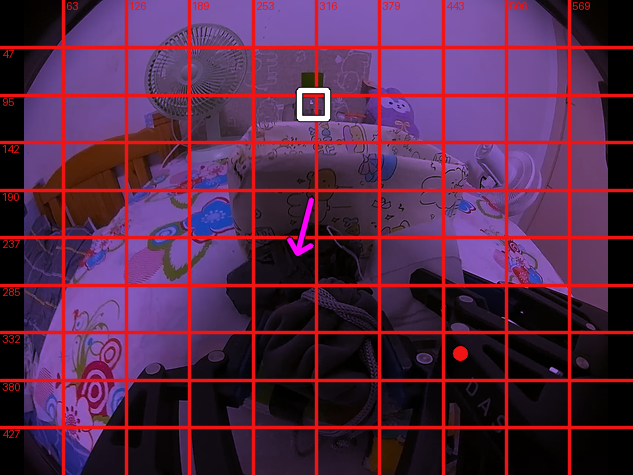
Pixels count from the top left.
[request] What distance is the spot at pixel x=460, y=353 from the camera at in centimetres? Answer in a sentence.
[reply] The camera is 5.2 cm from the spot at pixel x=460, y=353.
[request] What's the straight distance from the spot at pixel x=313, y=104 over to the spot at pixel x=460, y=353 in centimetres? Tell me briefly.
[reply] Somewhere around 52.3 cm.
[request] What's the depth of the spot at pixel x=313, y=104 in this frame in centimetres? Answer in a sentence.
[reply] I'd estimate 42.2 cm.
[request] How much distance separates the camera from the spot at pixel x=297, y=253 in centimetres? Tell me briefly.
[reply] 14.2 cm from the camera.
